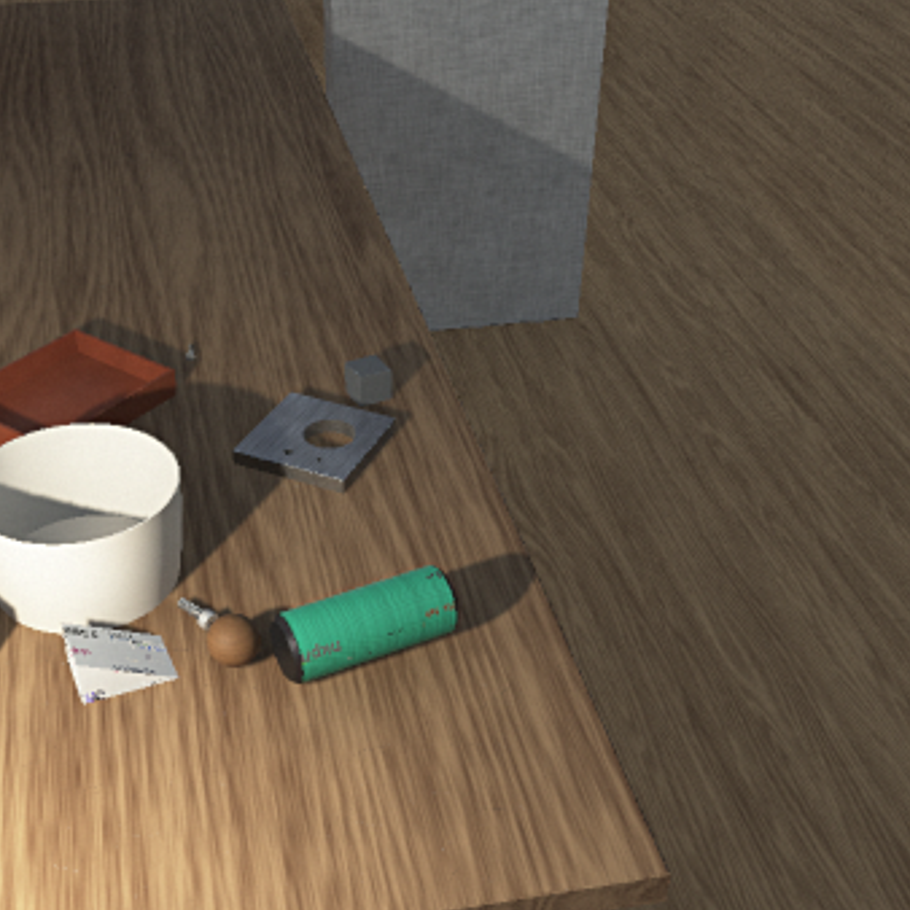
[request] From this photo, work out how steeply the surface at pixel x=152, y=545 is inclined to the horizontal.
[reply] About 87 degrees
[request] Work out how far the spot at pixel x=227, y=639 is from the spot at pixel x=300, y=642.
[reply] About 5.8 cm
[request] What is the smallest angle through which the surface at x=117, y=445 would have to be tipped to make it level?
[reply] About 88 degrees
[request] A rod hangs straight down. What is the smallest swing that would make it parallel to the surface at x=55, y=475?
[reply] About 5 degrees
